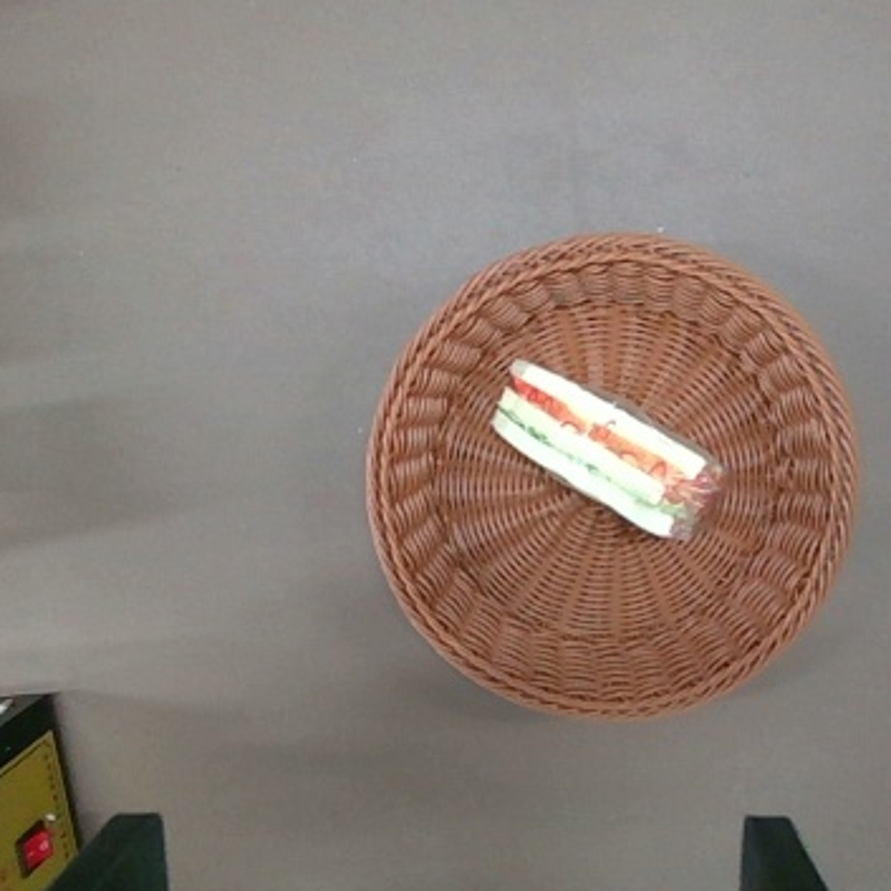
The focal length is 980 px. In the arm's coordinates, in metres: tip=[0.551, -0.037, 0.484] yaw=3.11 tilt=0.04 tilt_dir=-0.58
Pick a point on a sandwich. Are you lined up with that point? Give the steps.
Sandwich: at (604, 448)
Where the gripper would land: (535, 492)
Gap right in the picture ≈ 0.040 m
Gap up in the picture ≈ 0.035 m
Picture right, in the arm's axes = (cos(yaw), sin(yaw)) = (cos(3.11), sin(3.11)) = (-1.000, 0.032)
Picture up, in the arm's axes = (-sin(yaw), cos(yaw)) = (-0.032, -1.000)
Move = gap right × picture right + gap up × picture up = 0.040 × (-1.000, 0.032) + 0.035 × (-0.032, -1.000) = (-0.041, -0.034) m
Target = tip + move = (0.551, -0.037) + (-0.041, -0.034) = (0.510, -0.071) m
Distance to move = √((-0.041)² + (-0.034)²) = 0.053 m
Lined up (within 0.02 m)? 0.053 ≥ 0.02, so no
